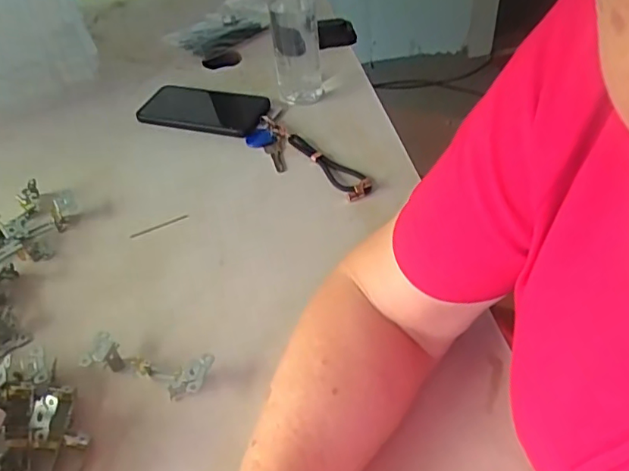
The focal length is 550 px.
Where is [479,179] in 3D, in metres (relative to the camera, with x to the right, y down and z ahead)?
(0.092, -0.032, 0.306)

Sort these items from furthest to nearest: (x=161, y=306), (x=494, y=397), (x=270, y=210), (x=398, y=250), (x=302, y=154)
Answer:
(x=302, y=154) → (x=270, y=210) → (x=161, y=306) → (x=494, y=397) → (x=398, y=250)

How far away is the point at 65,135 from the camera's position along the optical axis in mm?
740

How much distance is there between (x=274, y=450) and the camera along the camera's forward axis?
0.333 meters

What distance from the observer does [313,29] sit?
2.194 feet

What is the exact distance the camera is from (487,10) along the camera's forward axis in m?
2.070

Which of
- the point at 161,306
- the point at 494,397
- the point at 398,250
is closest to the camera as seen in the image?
the point at 398,250

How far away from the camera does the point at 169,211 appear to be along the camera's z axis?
0.593m

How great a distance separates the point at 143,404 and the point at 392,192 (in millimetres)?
318

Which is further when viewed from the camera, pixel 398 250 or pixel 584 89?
pixel 398 250

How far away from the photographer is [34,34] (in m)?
0.676

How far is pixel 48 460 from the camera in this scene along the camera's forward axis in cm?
39.9

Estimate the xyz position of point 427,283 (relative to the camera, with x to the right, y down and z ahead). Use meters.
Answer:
(0.073, 0.031, 0.355)

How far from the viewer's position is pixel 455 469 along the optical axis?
37.6 centimetres

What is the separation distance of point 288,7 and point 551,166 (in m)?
0.496

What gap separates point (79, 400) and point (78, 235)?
19.7 centimetres

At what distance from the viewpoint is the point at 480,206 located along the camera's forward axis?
31.3 centimetres

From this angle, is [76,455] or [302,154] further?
[302,154]

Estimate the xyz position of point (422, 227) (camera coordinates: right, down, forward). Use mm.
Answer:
(69, -5, 352)

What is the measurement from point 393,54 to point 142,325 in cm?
194.9

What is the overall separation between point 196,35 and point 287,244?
49.2 cm

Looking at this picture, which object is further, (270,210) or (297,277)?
(270,210)

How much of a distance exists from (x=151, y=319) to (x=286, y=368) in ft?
0.553
